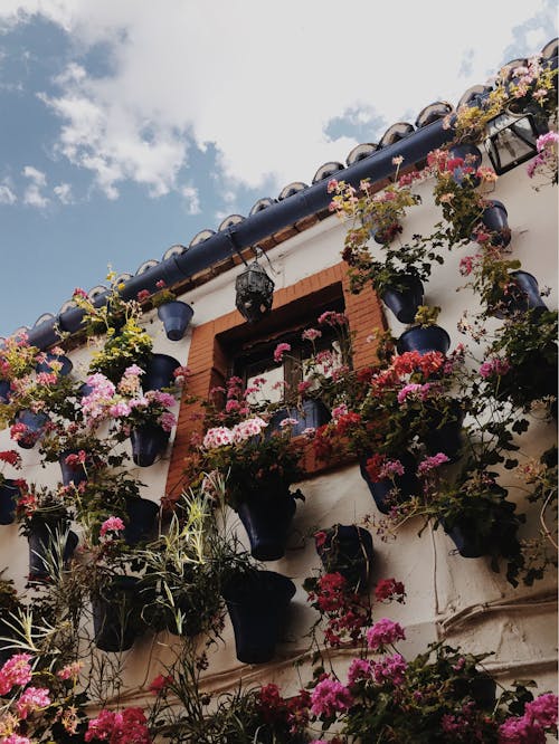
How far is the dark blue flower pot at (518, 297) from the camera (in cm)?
349.4
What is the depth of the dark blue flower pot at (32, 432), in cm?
524.6
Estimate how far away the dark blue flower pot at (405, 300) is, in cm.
409.4
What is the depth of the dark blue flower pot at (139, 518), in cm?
387.7
